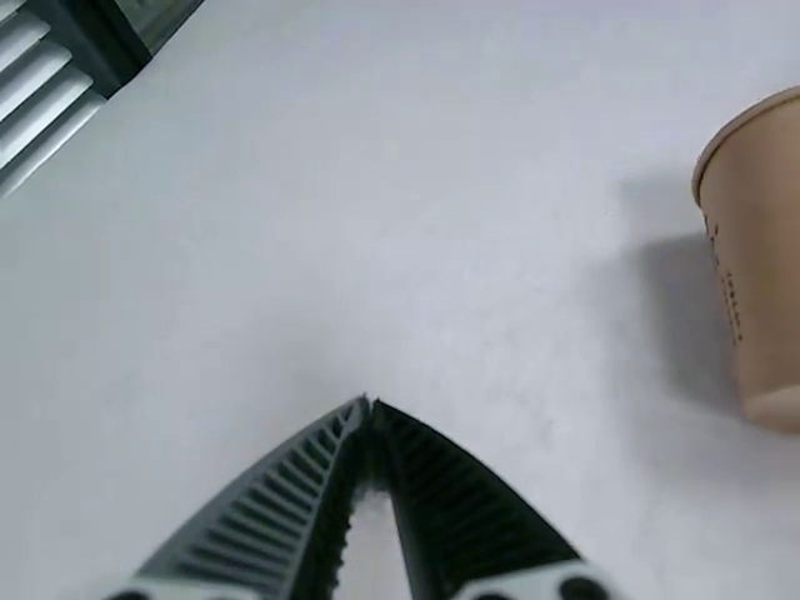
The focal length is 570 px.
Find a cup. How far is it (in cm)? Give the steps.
Position in the image: (745, 181)
Opposite edges: (746, 111), (746, 414)
Size in the image = 414 - 111 = 303 px
Actual size ~ 8.3 cm
Distance from the camera = focal length * actual size / size in the image = 570 * 8.3 / 303 = 15.6 cm
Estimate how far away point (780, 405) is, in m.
0.143
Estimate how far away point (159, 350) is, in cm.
23.0
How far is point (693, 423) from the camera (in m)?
0.170
